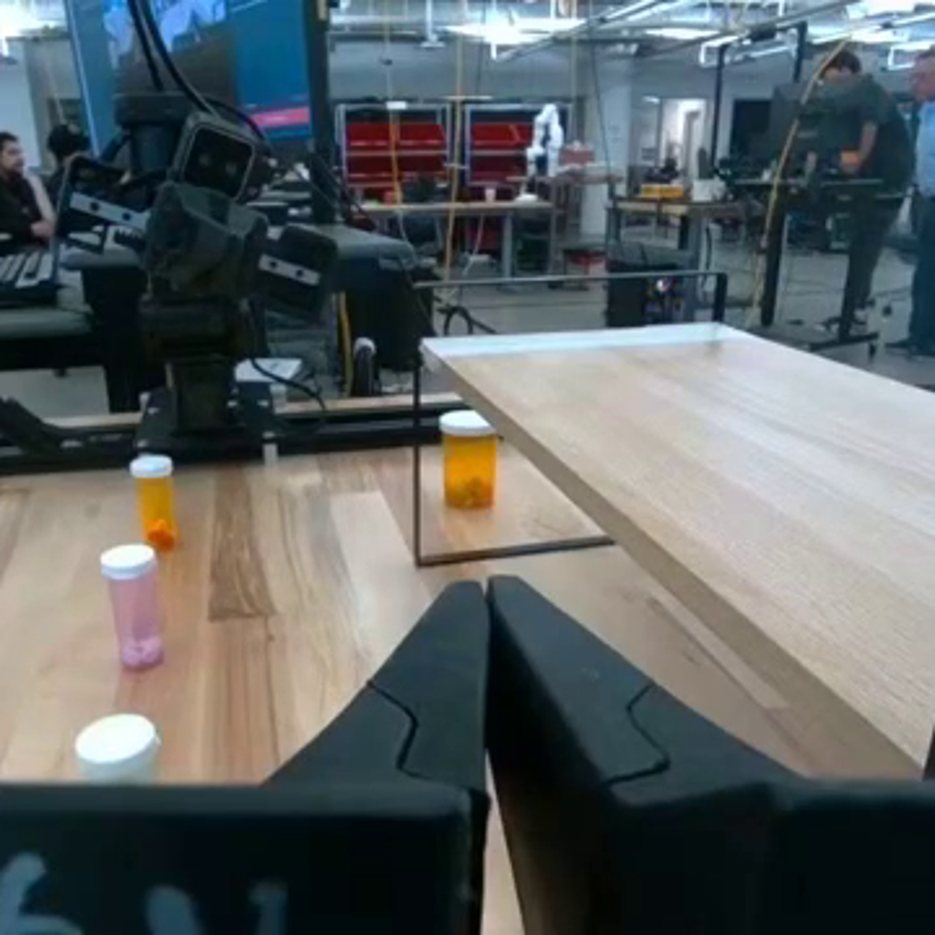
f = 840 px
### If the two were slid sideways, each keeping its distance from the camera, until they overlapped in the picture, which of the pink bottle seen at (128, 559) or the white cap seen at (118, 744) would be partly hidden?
the pink bottle

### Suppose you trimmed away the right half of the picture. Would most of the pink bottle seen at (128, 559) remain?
yes

